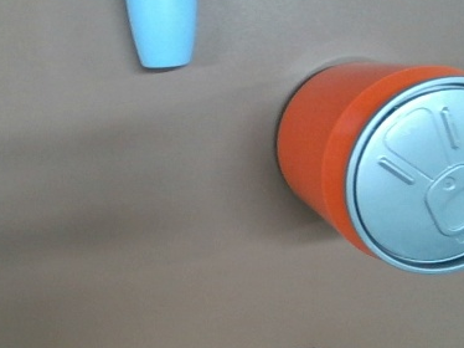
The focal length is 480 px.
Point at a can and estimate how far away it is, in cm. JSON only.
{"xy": [418, 160], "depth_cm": 38.3}
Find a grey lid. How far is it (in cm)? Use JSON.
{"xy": [446, 168], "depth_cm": 38.6}
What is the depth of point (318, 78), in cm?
52.7
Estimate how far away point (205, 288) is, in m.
0.622
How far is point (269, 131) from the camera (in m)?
0.575
